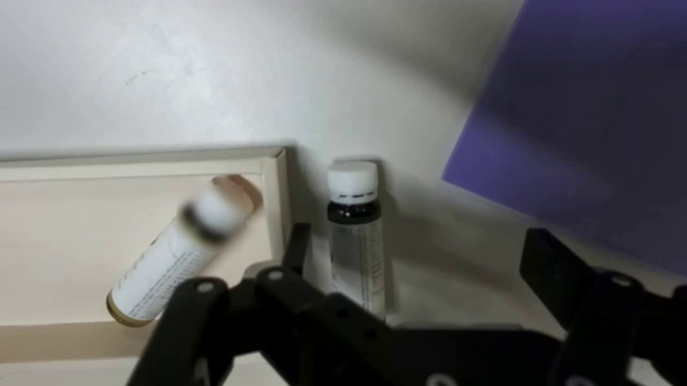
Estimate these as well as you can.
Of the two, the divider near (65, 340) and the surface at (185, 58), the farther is the divider near (65, 340).
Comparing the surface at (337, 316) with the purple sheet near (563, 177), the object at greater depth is the purple sheet near (563, 177).
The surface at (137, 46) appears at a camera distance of 16.4 centimeters.
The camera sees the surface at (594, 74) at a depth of 16.6 centimeters.
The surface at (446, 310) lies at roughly 20.1 centimeters from the camera.
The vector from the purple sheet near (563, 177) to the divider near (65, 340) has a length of 25.0 centimeters.
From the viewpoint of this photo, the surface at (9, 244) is 18.9 centimeters away.
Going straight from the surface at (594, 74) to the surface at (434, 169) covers 7.6 centimeters.
